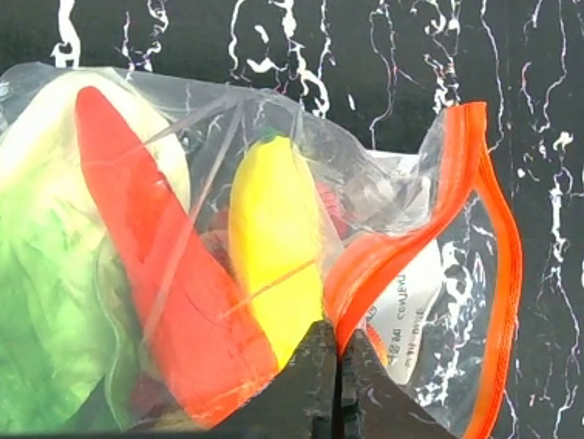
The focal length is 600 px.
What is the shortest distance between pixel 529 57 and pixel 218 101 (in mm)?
250

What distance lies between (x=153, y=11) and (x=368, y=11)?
0.460ft

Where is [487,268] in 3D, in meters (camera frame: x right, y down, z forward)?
(0.136, 0.034, 0.408)

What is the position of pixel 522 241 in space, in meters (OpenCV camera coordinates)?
(0.169, 0.016, 0.428)

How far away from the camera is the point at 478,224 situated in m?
0.409

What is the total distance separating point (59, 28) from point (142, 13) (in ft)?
0.148

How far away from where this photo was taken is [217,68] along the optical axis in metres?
0.364

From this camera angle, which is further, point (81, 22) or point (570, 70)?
point (570, 70)

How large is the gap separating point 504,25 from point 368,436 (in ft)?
1.432

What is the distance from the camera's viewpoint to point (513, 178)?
0.432 m

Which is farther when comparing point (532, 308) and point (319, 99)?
point (532, 308)

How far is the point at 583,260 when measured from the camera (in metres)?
0.445

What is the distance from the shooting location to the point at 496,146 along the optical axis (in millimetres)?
431

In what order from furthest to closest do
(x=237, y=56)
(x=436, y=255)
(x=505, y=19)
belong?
(x=505, y=19) > (x=436, y=255) > (x=237, y=56)

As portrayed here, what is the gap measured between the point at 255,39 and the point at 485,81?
17.4cm

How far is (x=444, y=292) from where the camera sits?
1.293 ft

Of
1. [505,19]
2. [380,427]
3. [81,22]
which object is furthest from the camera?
[505,19]

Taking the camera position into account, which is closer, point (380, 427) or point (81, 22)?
point (380, 427)

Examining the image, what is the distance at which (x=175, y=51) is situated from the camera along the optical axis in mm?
357

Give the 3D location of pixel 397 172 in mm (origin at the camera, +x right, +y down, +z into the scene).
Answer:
(69, -30, 391)

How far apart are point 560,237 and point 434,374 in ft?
0.498

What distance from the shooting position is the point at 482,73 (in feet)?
1.427

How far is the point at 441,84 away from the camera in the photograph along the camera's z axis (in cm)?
42.0
